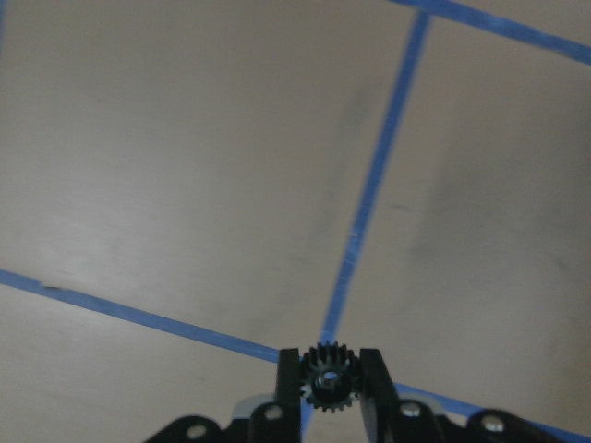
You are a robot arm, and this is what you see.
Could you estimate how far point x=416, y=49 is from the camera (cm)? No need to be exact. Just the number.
25
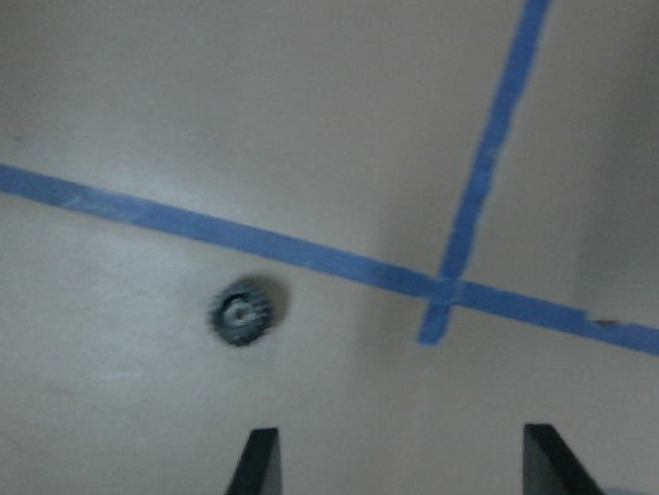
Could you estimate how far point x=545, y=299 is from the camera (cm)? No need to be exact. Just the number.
22
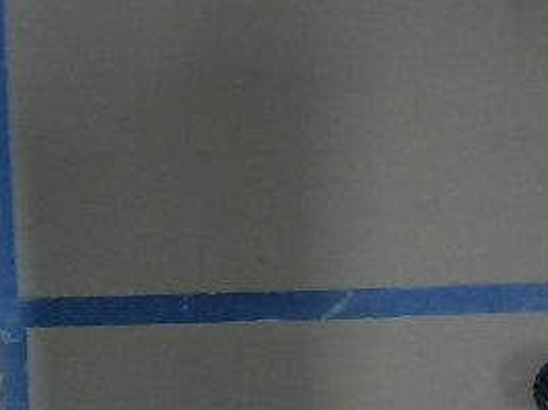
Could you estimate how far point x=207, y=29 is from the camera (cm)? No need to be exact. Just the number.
28
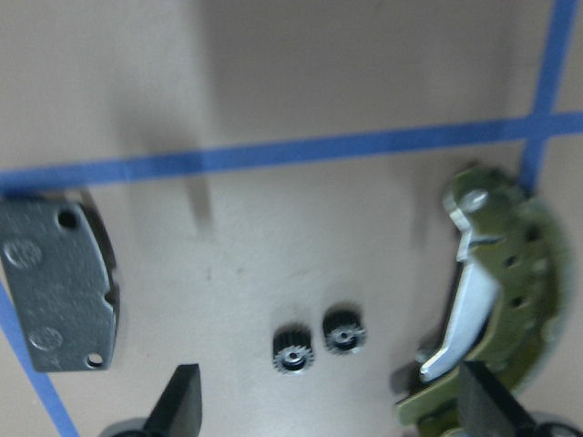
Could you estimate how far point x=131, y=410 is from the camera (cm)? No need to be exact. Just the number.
23
